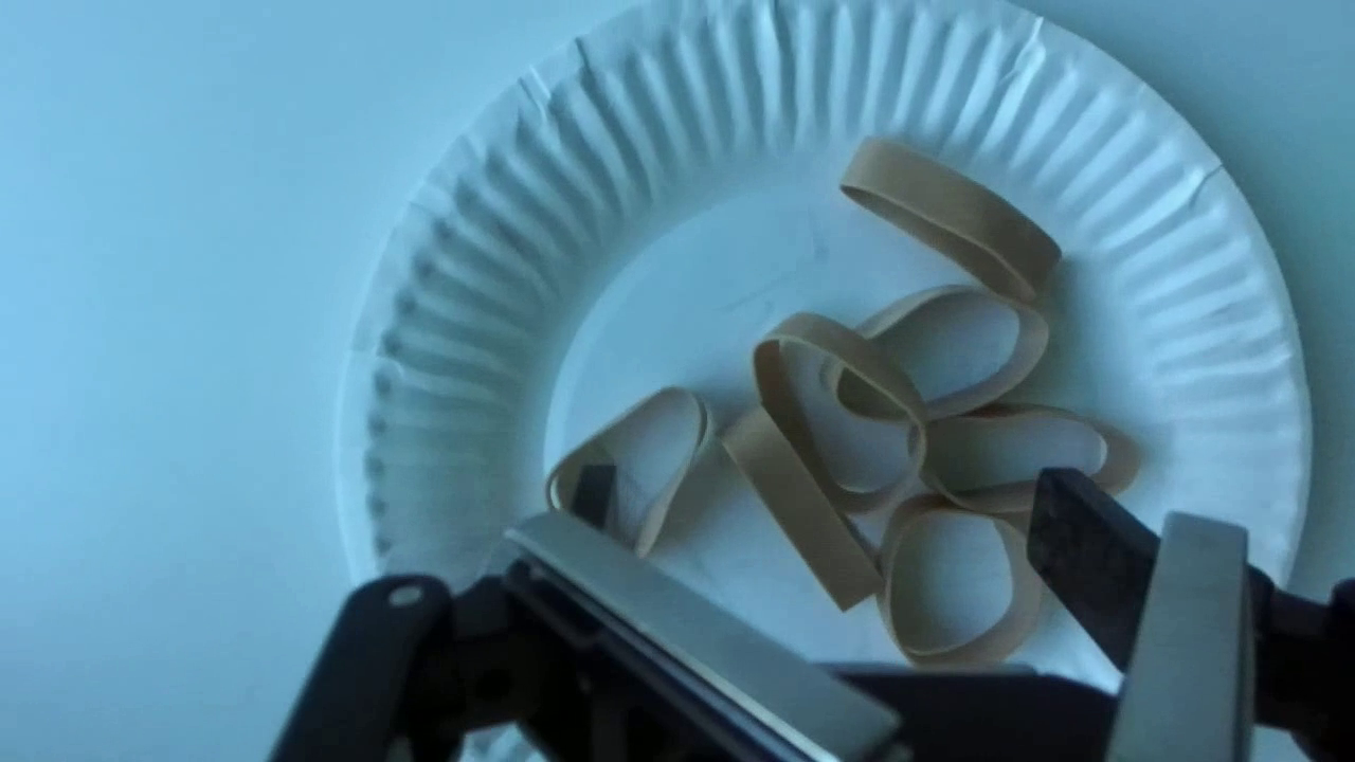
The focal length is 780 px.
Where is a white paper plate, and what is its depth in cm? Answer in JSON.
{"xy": [632, 220], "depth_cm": 18.5}
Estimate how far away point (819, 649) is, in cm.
20.6
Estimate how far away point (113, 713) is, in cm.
19.9
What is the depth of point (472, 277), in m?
0.181
